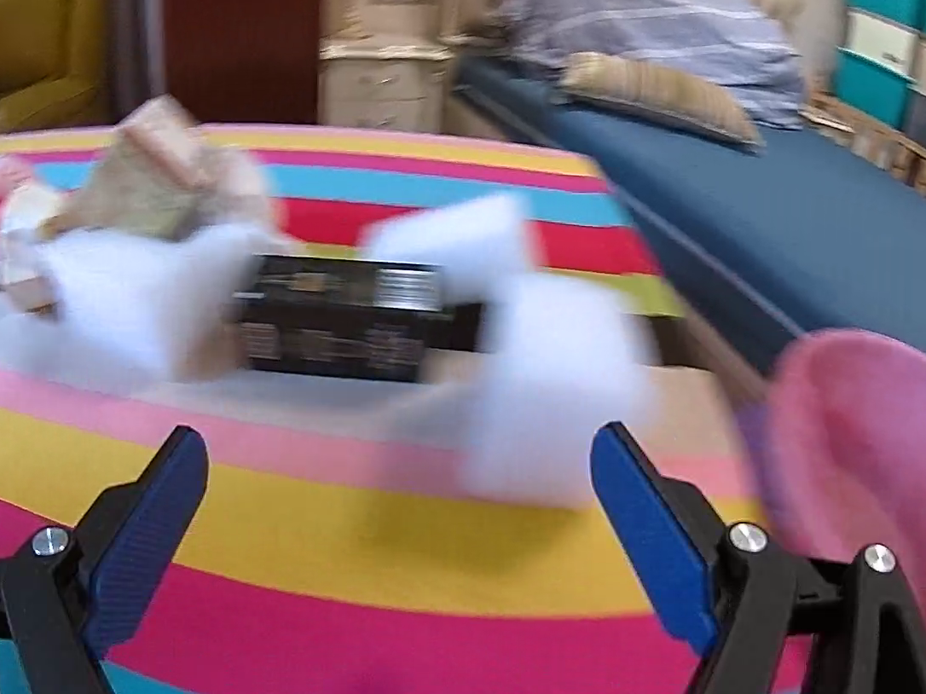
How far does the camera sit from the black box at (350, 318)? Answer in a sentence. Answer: The distance from the camera to the black box at (350, 318) is 209 mm.
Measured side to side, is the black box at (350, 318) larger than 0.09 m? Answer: No
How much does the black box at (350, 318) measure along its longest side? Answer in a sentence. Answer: The length of the black box at (350, 318) is about 87 mm.
